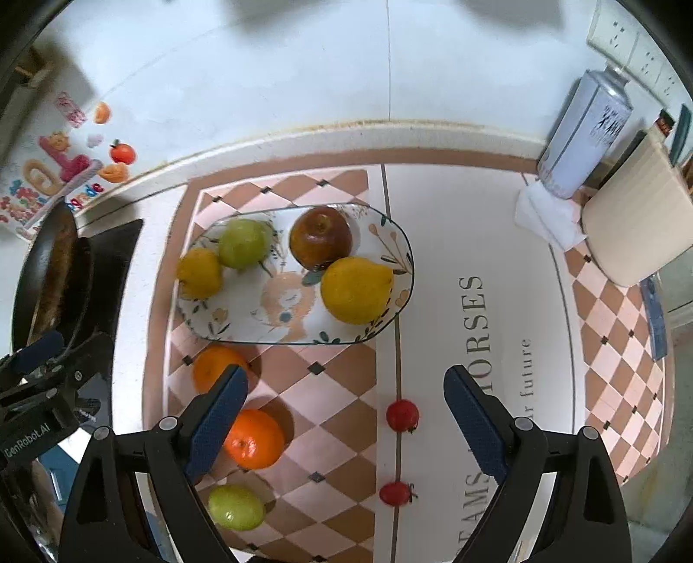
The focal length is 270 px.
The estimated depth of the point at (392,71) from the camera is 9.2 inches.
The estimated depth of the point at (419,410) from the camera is 9.4 inches.
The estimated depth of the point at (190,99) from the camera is 9.5 inches.
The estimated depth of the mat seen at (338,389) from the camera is 10.1 inches.
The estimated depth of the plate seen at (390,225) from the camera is 10.9 inches.
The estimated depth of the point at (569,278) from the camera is 10.2 inches.
